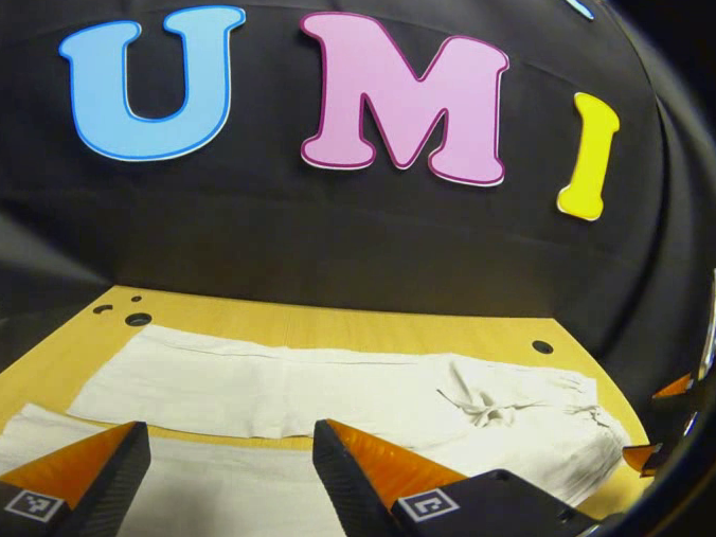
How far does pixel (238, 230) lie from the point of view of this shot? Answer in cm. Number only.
56.0

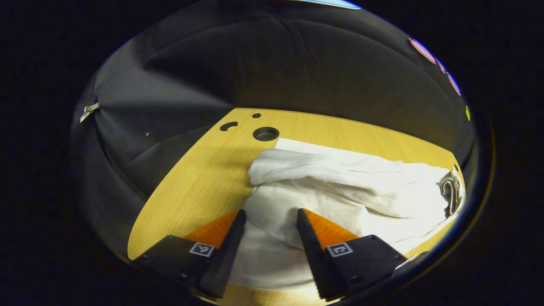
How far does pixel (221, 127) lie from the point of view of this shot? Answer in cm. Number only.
29.5

